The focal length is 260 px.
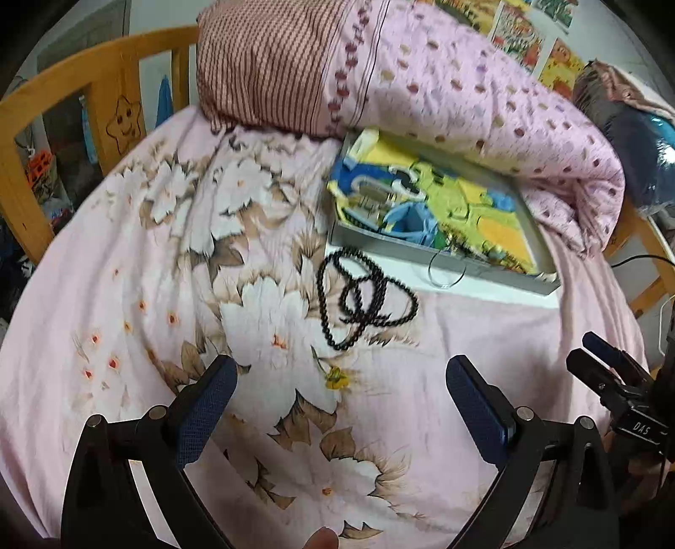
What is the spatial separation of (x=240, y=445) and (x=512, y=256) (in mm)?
406

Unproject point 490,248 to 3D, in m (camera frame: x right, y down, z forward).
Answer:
(0.212, -0.051, 0.316)

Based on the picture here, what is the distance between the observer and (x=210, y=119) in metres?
0.346

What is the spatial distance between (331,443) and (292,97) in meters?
0.418

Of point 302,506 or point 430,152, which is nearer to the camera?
point 302,506

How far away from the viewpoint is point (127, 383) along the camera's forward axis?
0.457 feet

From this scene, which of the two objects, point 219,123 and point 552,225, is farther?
point 552,225

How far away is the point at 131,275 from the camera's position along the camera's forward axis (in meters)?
0.181

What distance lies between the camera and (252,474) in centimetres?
13.5

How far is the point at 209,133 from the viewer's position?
1.095ft

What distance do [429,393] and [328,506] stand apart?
0.122 metres

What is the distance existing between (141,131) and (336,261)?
424 millimetres

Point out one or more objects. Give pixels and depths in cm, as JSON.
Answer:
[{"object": "flowered sheet", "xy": [168, 253], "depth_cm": 20.0}]

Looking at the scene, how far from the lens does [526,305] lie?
0.286 metres

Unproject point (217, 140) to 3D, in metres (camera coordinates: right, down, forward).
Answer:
(-0.186, -0.221, 0.322)

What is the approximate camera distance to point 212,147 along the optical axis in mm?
307

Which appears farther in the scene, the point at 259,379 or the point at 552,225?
the point at 552,225

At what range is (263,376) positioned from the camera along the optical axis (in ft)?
0.592
